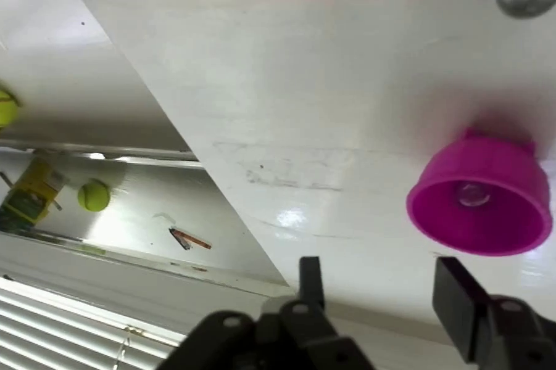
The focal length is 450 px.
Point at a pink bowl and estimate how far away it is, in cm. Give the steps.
Location: (483, 213)
Opposite edges: (470, 253), (497, 133)
Size in pixels = sqrt((497 - 470)^2 + (253 - 133)^2) = 123 px
Real size: about 5.8 cm
Distance = focal length * real size / size in pixels = 450 * 5.8 / 123 = 21.2 cm
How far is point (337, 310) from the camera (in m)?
0.452
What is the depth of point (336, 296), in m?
0.422
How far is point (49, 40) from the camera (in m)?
0.603
